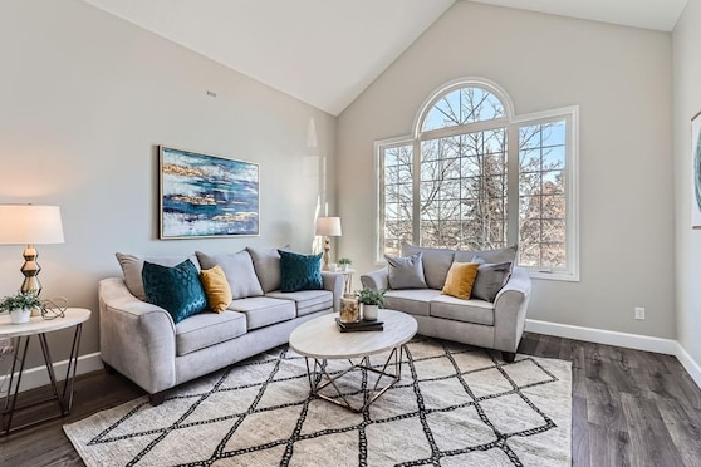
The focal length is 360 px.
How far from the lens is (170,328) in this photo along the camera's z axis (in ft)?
7.70

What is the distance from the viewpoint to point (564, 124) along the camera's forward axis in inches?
151

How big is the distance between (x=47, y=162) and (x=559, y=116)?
4707 mm

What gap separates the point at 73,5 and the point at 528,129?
4397 mm

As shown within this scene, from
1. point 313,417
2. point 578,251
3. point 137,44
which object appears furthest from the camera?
point 578,251

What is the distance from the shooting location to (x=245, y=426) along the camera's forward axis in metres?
2.09

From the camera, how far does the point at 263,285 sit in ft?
12.2

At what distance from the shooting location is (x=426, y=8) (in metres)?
4.30

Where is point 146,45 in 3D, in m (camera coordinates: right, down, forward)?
(-1.86, -1.71, 3.18)

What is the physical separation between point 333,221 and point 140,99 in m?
2.55

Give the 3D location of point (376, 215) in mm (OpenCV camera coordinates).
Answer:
(362, -267, 5181)

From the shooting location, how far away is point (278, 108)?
4586 mm

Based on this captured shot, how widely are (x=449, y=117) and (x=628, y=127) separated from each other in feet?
6.03

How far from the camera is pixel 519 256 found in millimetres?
4111

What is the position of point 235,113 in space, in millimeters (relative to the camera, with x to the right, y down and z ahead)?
(-1316, -1371, 4032)

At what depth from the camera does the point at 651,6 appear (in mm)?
3048

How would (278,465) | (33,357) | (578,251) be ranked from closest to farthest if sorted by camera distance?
(278,465) → (33,357) → (578,251)

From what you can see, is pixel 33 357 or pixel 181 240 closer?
pixel 33 357

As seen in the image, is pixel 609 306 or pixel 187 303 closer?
pixel 187 303

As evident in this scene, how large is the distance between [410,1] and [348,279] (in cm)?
337

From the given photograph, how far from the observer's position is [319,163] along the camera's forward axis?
526cm

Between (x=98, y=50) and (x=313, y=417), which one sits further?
(x=98, y=50)

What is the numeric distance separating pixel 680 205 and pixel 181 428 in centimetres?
422
